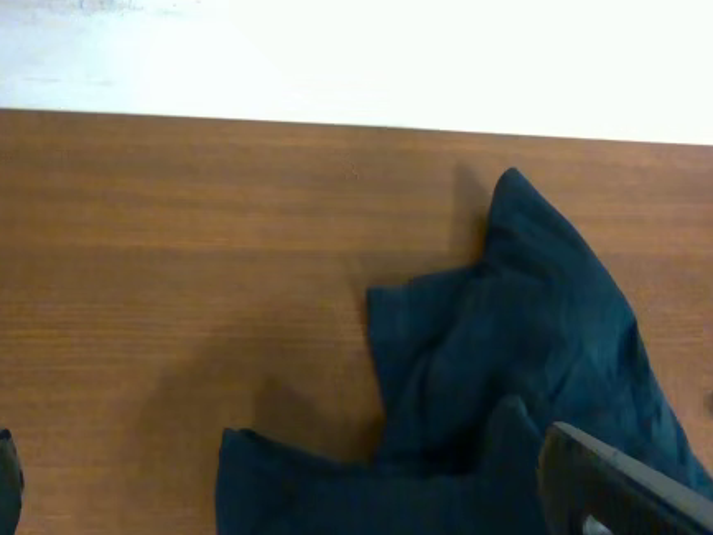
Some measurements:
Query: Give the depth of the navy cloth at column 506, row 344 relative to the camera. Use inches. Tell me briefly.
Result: 17.0 in or so.
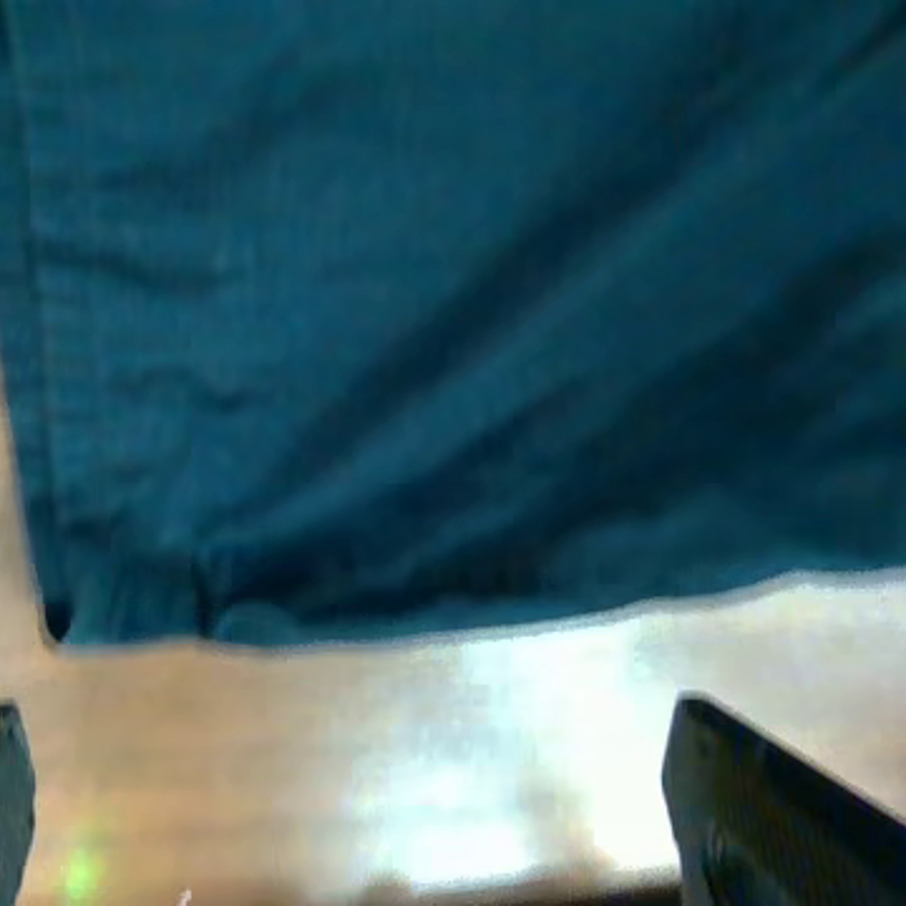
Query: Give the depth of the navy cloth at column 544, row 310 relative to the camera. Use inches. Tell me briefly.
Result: 8.4 in or so.
